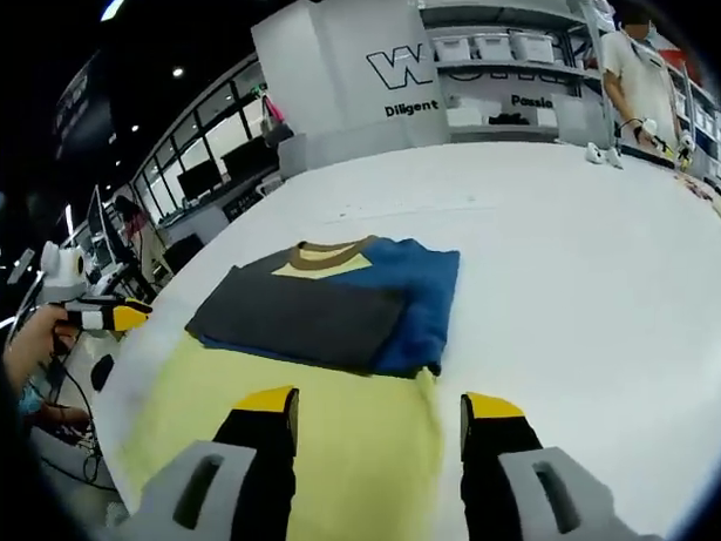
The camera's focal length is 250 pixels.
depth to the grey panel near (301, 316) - 0.248 metres
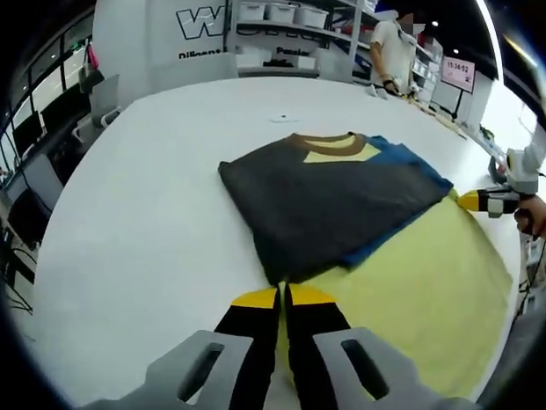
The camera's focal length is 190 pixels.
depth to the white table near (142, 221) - 0.158 metres
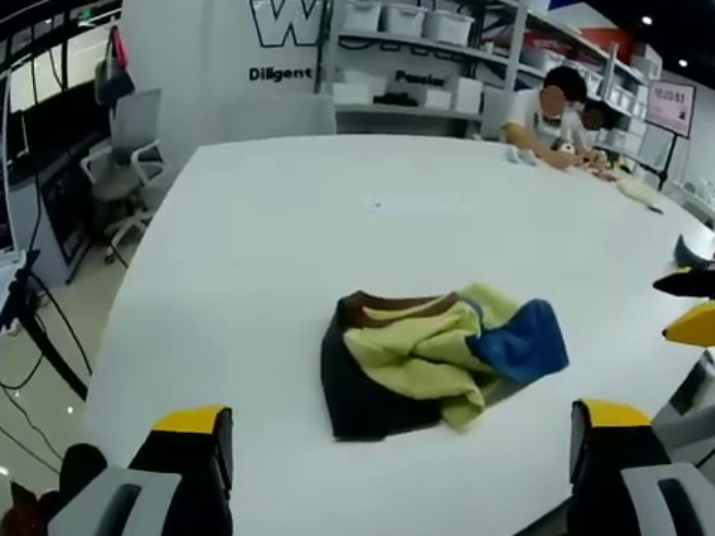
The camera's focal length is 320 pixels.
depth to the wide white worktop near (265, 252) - 0.495 metres
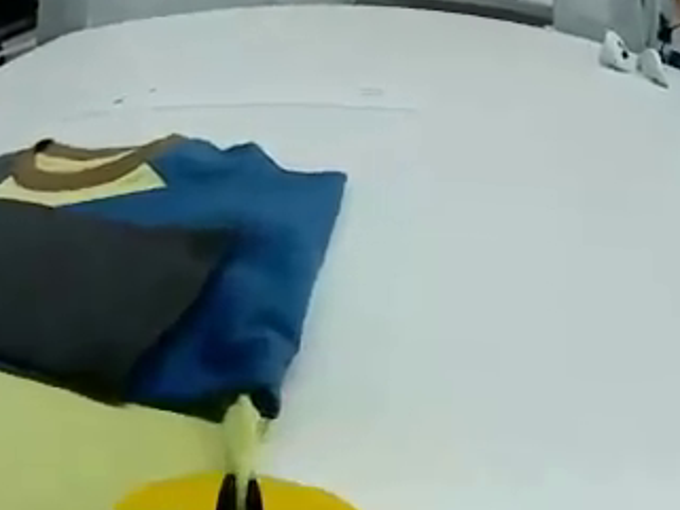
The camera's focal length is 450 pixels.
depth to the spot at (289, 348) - 0.152 metres
